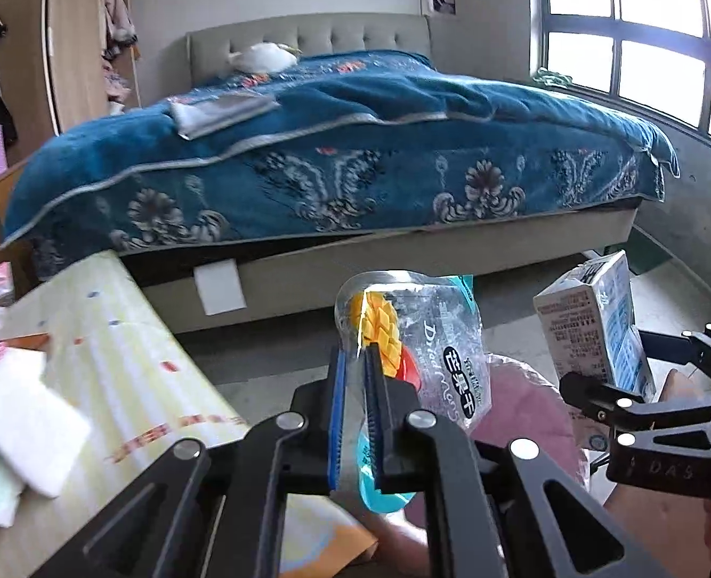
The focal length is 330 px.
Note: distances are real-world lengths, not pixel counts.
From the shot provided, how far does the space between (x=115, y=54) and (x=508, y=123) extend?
2.40 m

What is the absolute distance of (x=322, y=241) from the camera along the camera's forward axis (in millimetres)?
584

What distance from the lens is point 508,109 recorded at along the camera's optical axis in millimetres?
477

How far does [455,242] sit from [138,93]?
7.749 feet

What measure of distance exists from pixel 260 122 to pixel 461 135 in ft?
1.07

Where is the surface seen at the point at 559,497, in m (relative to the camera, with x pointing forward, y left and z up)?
(0.051, -0.045, -0.046)

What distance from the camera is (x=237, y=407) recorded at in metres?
0.63

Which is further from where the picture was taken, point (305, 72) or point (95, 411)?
point (305, 72)

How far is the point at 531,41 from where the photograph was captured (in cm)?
149.3

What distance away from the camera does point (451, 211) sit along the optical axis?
0.58 metres

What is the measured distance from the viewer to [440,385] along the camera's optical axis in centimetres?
15.0

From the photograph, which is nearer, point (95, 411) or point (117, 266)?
point (95, 411)

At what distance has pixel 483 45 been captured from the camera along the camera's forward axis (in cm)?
186.3

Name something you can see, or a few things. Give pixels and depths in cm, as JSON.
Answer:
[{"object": "yellow-clothed table", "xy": [141, 373], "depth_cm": 21.2}, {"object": "blue-covered bed", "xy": [354, 154], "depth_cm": 47.6}, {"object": "crinkly dried-mango snack bag", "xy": [429, 346], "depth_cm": 15.6}]

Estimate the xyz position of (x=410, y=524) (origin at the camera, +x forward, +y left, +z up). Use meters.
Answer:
(0.246, -0.051, -0.220)

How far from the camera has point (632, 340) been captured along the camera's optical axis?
0.461 feet

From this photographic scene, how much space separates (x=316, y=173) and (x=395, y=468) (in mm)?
467

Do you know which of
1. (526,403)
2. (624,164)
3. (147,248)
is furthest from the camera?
(624,164)
